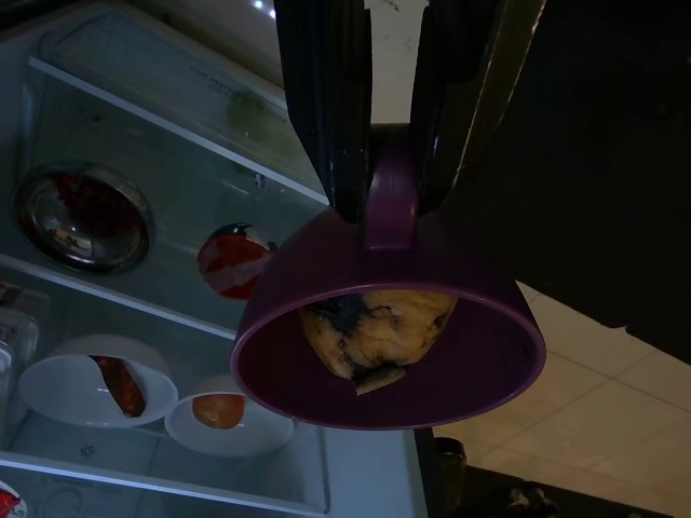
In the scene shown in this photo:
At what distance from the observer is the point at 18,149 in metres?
0.470

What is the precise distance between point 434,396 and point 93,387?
1.251 feet

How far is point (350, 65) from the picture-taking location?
6.6 centimetres

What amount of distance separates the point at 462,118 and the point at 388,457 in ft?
1.161

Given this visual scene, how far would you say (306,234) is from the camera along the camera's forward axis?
0.127 m

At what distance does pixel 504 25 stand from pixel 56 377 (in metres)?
0.450

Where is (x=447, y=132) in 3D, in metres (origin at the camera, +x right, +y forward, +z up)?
(0.018, 0.072, 0.023)

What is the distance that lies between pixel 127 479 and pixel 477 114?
35.5 centimetres

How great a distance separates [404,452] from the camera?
0.355m

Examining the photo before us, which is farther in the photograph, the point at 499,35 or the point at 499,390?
the point at 499,390

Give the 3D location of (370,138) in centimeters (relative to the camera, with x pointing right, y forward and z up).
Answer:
(0.6, 8.7, 2.6)

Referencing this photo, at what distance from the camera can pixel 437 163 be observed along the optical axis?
0.077m

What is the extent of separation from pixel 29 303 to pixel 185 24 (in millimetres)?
520

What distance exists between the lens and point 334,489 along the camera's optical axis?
16.04 inches

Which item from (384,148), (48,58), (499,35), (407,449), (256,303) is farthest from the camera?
(48,58)

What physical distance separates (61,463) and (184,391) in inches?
5.36

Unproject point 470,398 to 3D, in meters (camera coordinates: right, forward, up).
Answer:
(0.044, 0.149, -0.046)

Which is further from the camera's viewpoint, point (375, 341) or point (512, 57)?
point (375, 341)

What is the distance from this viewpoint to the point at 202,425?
17.95 inches

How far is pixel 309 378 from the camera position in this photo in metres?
0.166

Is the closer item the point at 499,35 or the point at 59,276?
the point at 499,35

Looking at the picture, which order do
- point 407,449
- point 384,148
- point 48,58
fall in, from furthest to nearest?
1. point 48,58
2. point 407,449
3. point 384,148

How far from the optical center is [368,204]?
0.089 m
